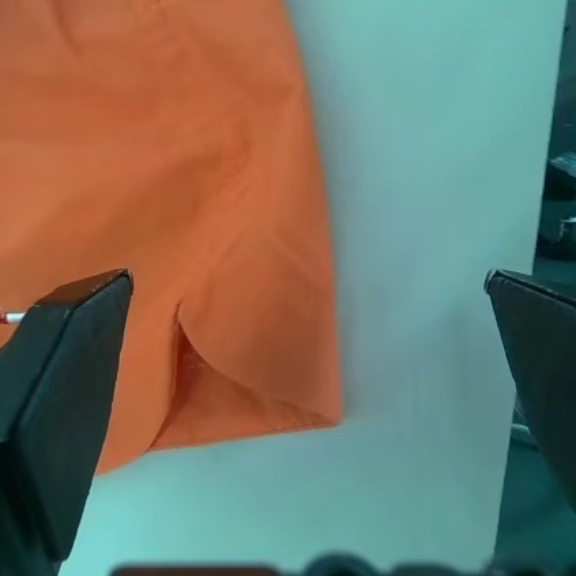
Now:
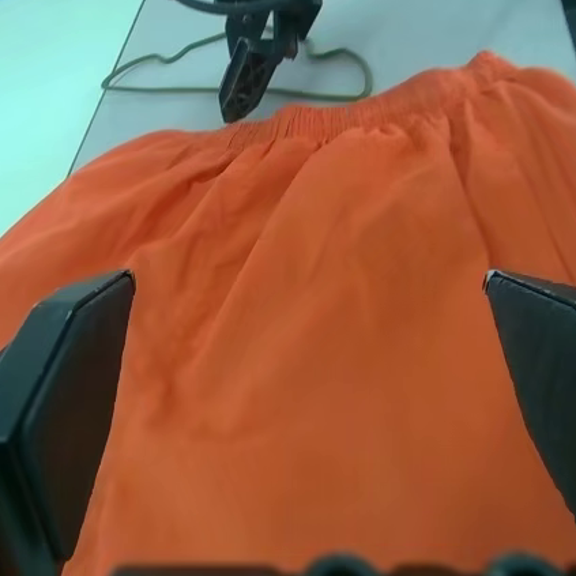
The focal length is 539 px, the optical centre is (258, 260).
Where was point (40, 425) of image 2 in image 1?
on the gripper
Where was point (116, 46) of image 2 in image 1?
out of view
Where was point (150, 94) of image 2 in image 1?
out of view
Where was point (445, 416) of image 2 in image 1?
[276, 6]
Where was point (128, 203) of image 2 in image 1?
out of view
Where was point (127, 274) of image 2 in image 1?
on the gripper
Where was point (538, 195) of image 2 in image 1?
out of view
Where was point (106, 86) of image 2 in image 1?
out of view
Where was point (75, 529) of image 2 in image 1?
on the gripper
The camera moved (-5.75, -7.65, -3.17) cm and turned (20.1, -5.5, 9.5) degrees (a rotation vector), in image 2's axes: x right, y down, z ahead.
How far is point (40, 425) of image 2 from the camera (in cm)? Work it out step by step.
Same point in image 1: it moves with the camera, so can't triangulate
Depth ~ 6.3 cm
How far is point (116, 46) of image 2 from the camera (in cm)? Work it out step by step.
Same point in image 1: out of view, so can't triangulate
Depth ~ 56.8 cm
